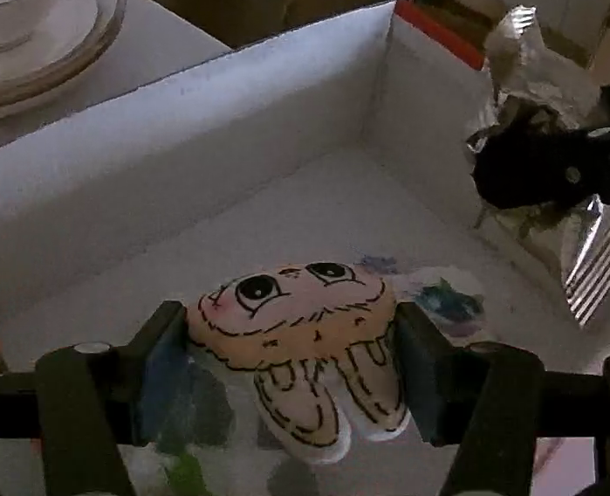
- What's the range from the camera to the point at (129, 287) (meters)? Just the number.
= 0.341
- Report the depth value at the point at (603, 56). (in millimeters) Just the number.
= 1580
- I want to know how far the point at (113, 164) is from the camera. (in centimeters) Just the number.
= 30.0
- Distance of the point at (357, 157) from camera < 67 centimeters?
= Yes
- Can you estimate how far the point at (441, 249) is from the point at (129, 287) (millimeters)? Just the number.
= 179
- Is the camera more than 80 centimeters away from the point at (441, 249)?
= No
